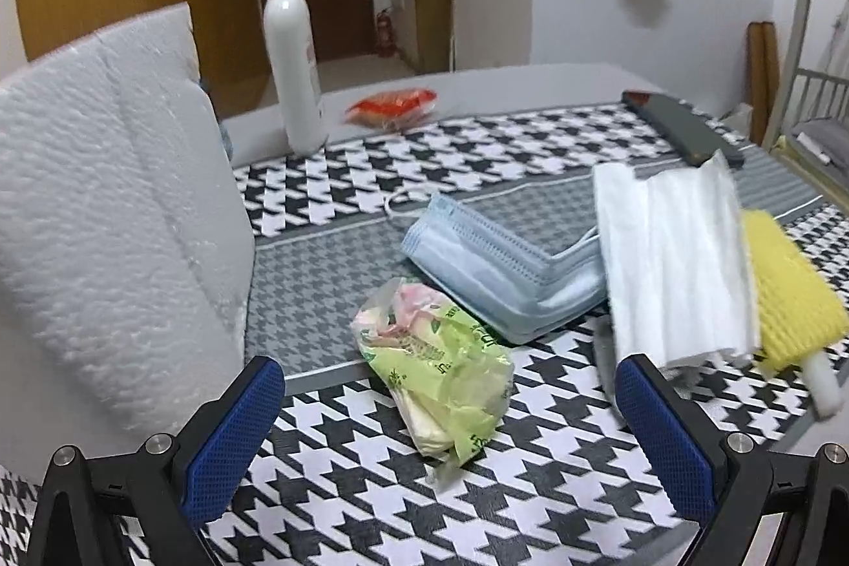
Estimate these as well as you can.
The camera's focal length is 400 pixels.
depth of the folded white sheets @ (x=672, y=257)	17 centimeters.
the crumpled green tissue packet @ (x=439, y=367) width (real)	4 centimeters.
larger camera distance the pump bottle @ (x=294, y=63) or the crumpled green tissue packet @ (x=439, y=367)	The pump bottle.
